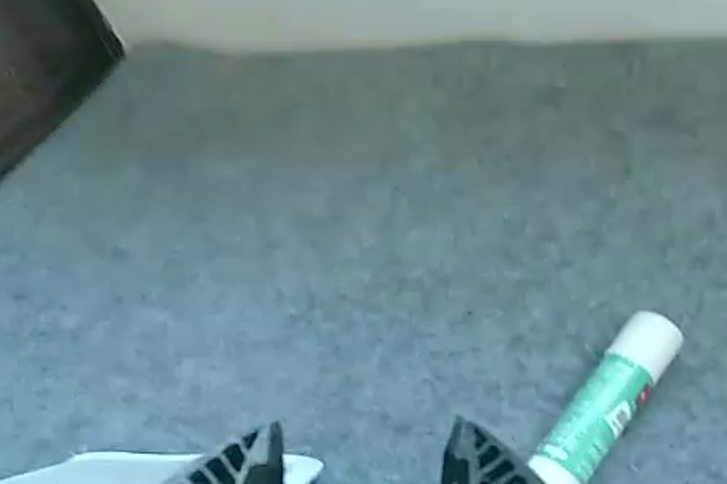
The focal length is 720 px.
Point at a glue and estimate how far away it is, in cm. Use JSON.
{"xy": [601, 406], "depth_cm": 25.8}
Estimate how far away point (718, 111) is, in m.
0.349
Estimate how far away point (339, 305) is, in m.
0.359
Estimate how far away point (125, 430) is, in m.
0.359
